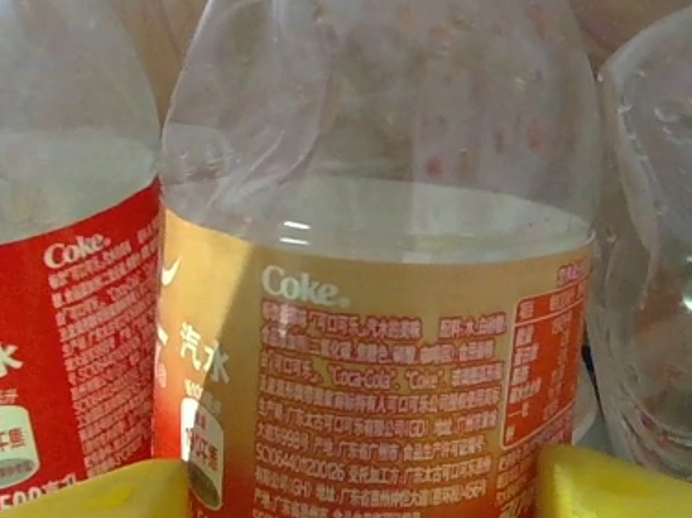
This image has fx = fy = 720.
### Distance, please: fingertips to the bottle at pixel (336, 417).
2.1 centimeters

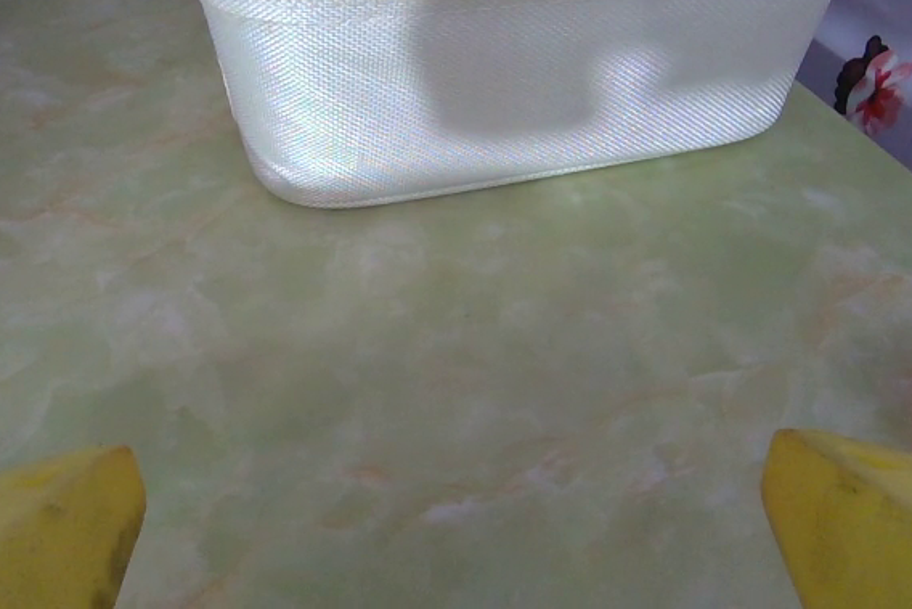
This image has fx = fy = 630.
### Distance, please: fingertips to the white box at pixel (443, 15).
12.6 centimeters

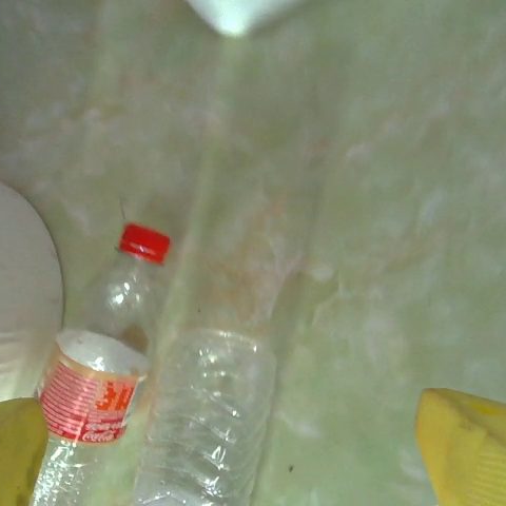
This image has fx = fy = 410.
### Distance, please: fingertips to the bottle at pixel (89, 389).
15.9 centimeters

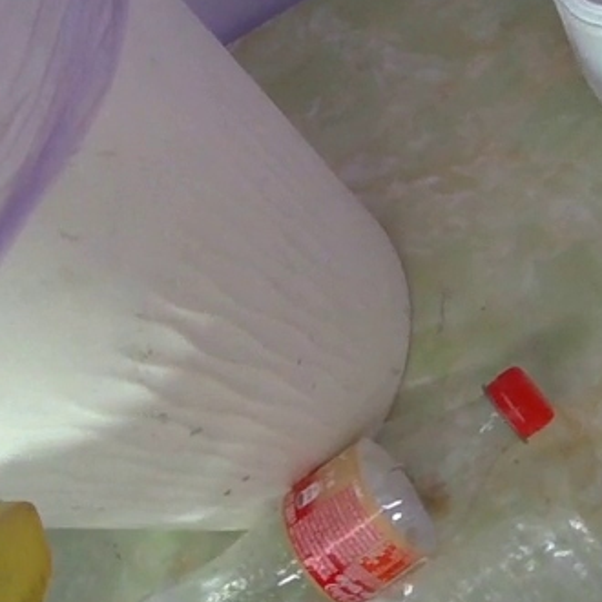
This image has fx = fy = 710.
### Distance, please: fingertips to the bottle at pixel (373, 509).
22.5 centimeters

